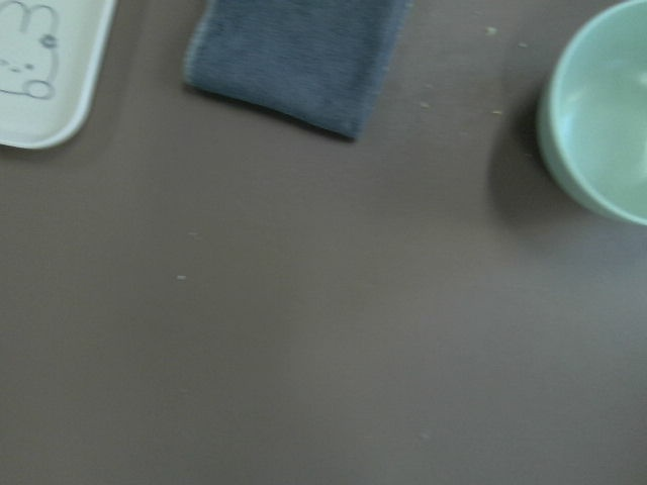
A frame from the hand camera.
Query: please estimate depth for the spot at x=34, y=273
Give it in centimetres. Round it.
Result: approximately 30cm
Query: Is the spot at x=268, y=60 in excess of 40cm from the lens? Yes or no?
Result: no
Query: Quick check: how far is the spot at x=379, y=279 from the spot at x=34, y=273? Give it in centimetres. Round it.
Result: approximately 22cm
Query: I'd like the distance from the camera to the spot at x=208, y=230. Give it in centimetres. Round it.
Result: approximately 31cm
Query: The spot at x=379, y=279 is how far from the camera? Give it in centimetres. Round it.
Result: approximately 31cm
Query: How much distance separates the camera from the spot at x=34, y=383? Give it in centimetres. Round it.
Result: approximately 30cm
